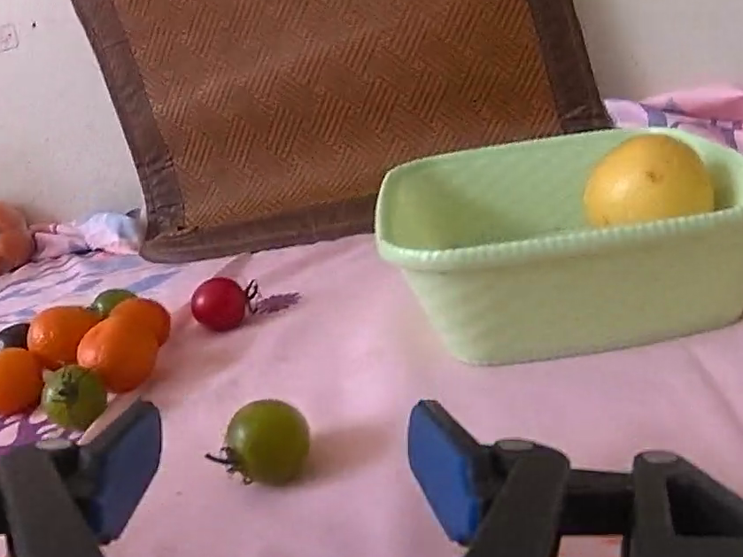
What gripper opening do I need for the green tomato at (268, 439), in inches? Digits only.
1.1

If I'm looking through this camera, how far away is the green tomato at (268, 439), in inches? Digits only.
7.9

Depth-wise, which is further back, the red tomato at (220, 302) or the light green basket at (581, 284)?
red tomato

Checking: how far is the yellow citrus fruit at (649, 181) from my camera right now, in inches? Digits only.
9.5

